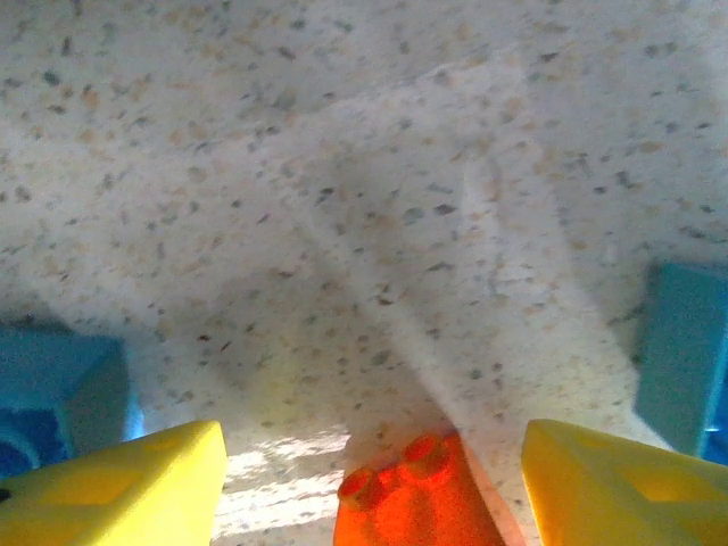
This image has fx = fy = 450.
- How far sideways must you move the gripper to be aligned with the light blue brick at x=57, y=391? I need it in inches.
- 2.1 inches to the left
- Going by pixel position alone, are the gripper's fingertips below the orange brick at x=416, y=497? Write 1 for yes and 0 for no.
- 0
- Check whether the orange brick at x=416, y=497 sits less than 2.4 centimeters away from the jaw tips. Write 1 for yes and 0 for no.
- 1
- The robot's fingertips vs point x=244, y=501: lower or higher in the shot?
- higher
